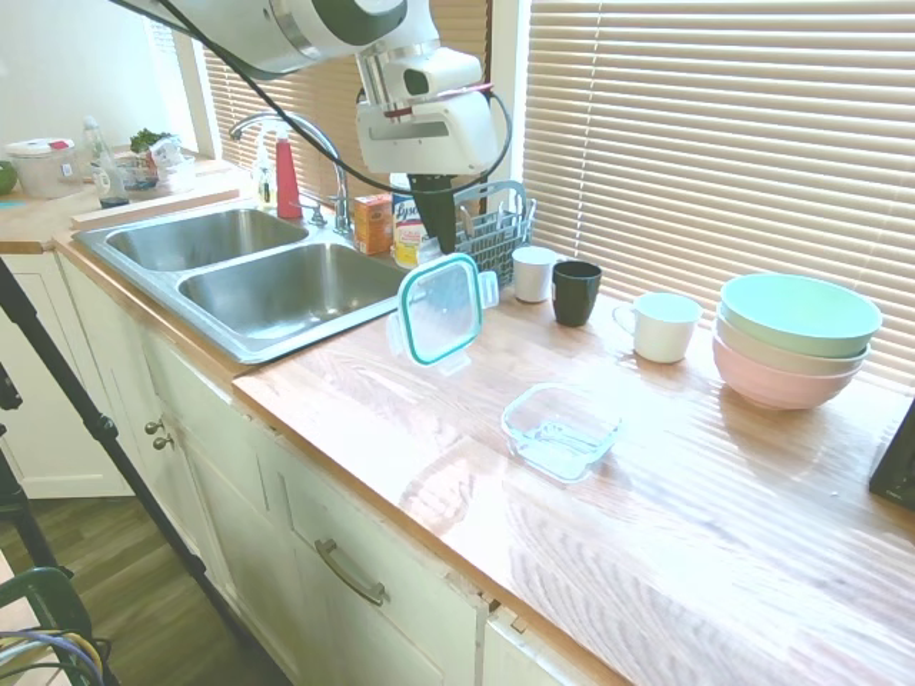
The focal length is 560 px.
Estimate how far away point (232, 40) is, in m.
0.500
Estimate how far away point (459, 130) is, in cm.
53.1
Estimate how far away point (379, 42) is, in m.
0.530
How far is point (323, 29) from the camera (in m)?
0.457
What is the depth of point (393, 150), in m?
0.630
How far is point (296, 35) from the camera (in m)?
0.471
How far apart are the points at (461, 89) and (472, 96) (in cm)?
1.5
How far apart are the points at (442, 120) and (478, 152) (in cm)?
4.9
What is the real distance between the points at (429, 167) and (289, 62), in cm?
16.7
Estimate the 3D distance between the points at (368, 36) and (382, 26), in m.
0.017
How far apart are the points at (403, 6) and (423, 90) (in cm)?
7.0
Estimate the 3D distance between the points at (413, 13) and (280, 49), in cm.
13.2
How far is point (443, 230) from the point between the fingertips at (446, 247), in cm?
3.0
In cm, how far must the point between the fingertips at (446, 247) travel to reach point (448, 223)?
3.5
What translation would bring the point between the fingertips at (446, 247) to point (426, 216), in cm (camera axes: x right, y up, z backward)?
-2.3, 3.4, 2.0
